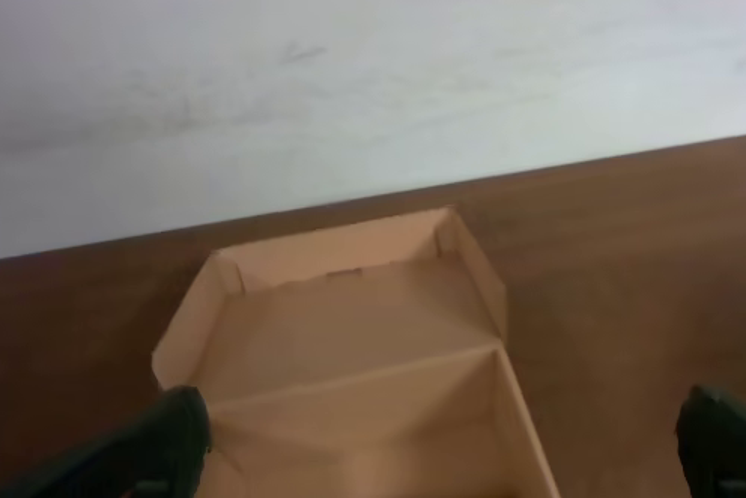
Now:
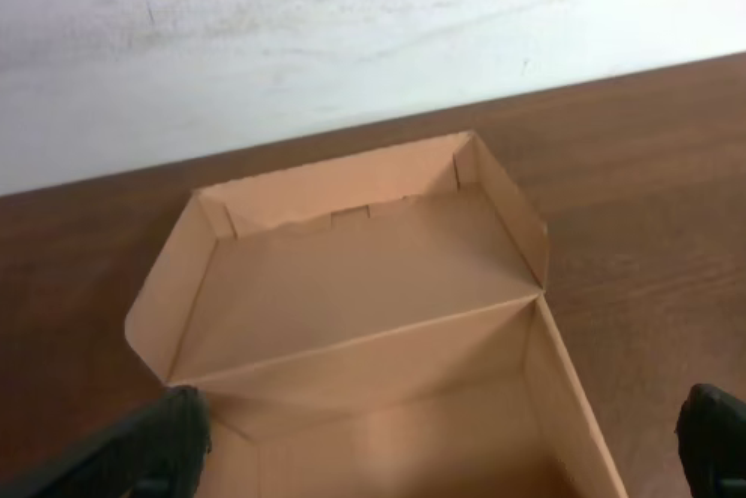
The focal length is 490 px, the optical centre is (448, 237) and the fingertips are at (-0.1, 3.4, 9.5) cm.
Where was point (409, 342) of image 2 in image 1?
[390, 383]
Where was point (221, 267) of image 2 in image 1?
[230, 318]
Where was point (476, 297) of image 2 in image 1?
[445, 346]
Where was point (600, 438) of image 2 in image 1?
[548, 472]
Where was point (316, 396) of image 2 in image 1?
[307, 433]
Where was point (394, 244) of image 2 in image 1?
[380, 301]
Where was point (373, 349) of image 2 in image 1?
[359, 389]
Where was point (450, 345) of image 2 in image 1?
[425, 390]
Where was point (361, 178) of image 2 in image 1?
[354, 245]
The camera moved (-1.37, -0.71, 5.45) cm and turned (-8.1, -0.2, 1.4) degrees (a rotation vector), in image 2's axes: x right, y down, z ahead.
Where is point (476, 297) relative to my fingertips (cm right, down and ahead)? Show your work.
Match in image 1: (445, 346)
Lens distortion: small
Without the rotation = (445, 346) rotated by (8.1, 0.2, -1.4) degrees = (449, 275)
Disparity in x = 449 - 476 = -27 px
Pixels from centre = 449 - 448 = 1 px
Depth = (focal length × move right - pixels from centre × move ahead) / disparity = (490 × (-1.37) - 1 × 5.45) / (-27) = (-671.3 - 5.45) / (-27) = -676.75 / (-27) = 25.1 cm
Right of the camera = (x - centre x) × depth / focal length = (476 - 448) × 25.1 / 490 = 1.4 cm
Down from the camera = (y - centre y) × depth / focal length = (297 - 237) × 25.1 / 490 = 3.1 cm
From the fingertips = (right, down, depth) - fingertips = (1.4, 3.1, 25.1) - (-0.1, 3.4, 9.5) = (1.5, -0.3, 15.6) cm
Between the fingers? no
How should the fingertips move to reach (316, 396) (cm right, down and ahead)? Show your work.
Match in image 1: (307, 433)
Lens distortion: small
Without the rotation = (307, 433) rotated by (8.1, 0.2, -1.4) degrees = (319, 359)
Disparity in y = 359 - 396 = -37 px
Pixels from centre = 359 - 237 = 122 px
Depth = (focal length × move down - pixels from centre × move ahead) / disparity = (490 × (-0.71) - 122 × 5.45) / (-37) = (-347.9 - 664.9) / (-37) = -1012.8 / (-37) = 27.4 cm
Right of the camera = (x - centre x) × depth / focal length = (316 - 448) × 27.4 / 490 = -7.4 cm
Down from the camera = (y - centre y) × depth / focal length = (396 - 237) × 27.4 / 490 = 8.9 cm
From the fingertips = (right, down, depth) - fingertips = (-7.4, 8.9, 27.4) - (-0.1, 3.4, 9.5) = (-7.3, 5.5, 17.9) cm
Between the fingers? no
